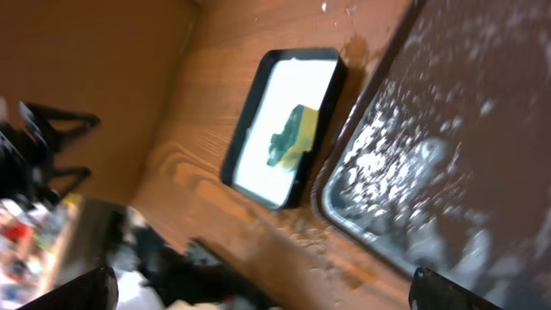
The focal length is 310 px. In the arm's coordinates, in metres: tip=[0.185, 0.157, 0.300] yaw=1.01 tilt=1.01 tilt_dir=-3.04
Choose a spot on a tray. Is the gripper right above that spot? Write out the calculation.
Tray: at (455, 161)
Going straight down, the gripper lands at: (480, 270)
Gap right in the image ~ -0.004 m
Gap up in the image ~ 0.118 m
Image right, in the arm's axes = (cos(yaw), sin(yaw)) = (cos(1.01), sin(1.01)) = (0.532, 0.847)
Image up, in the arm's axes = (-sin(yaw), cos(yaw)) = (-0.847, 0.532)
Move = gap right * image right + gap up * image up = -0.004 * (0.532, 0.847) + 0.118 * (-0.847, 0.532) = (-0.102, 0.059) m
Target = tip + move = (0.185, 0.157) + (-0.102, 0.059) = (0.083, 0.216) m
Distance to move = sqrt((-0.102)**2 + 0.059**2) = 0.118 m
Lined up (within 0.02 m)? 0.118 >= 0.02, so no
